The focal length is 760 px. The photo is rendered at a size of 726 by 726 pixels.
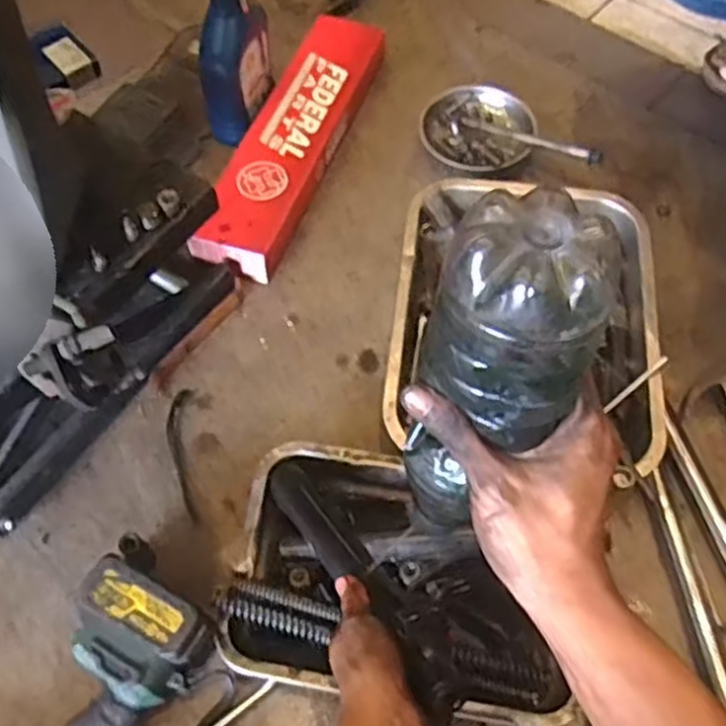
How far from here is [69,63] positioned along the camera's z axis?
66.2cm

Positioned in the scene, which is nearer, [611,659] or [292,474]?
[611,659]

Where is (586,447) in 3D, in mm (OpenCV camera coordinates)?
(104, 40, 357)

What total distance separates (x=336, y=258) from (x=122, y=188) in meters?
0.282

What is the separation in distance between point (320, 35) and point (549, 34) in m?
0.360

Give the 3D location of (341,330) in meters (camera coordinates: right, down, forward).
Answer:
(-0.025, -0.038, 0.893)

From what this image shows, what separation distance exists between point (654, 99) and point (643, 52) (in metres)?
0.136

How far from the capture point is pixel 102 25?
119.6 cm

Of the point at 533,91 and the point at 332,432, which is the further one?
the point at 533,91

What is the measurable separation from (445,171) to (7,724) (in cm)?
80.3

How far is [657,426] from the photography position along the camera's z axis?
0.752 meters

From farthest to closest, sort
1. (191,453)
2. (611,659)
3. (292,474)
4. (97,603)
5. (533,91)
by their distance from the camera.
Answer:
(533,91) > (191,453) > (292,474) > (97,603) > (611,659)

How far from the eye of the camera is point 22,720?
676 millimetres

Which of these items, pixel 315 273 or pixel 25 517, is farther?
pixel 315 273

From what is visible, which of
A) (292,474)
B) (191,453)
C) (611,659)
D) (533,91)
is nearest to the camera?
(611,659)

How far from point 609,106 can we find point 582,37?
0.173 meters

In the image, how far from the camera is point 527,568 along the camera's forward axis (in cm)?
35.8

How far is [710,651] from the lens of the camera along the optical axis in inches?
26.84

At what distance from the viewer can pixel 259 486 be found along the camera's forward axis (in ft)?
2.411

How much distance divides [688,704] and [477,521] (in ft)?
0.394

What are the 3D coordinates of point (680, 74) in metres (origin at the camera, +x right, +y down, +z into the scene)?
(0.477, -0.434, 1.154)

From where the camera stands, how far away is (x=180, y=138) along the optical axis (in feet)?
3.469

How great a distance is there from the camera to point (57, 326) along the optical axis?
1.948ft
